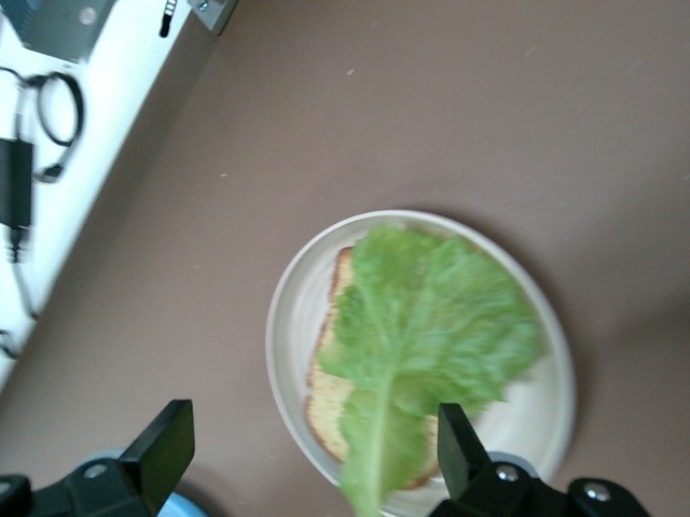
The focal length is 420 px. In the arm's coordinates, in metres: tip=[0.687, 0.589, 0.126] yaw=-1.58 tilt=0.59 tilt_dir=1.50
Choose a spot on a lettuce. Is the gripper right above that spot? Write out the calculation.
Lettuce: pixel (437, 327)
Going straight down, the gripper lands at: (408, 356)
Gap right in the image ≈ 0.014 m
Gap up in the image ≈ 0.016 m
Image right, in the arm's axes = (cos(yaw), sin(yaw)) = (cos(-1.58), sin(-1.58)) = (-0.009, -1.000)
Image up, in the arm's axes = (-sin(yaw), cos(yaw)) = (1.000, -0.009)
Move = gap right · image right + gap up · image up = 0.014 · (-0.009, -1.000) + 0.016 · (1.000, -0.009) = (0.016, -0.014) m
New position = tip + move = (0.687, 0.589) + (0.016, -0.014) = (0.703, 0.575) m
Distance to move = √(0.016² + (-0.014)²) = 0.021 m
Lined up (within 0.02 m)? 0.021 ≥ 0.02, so no
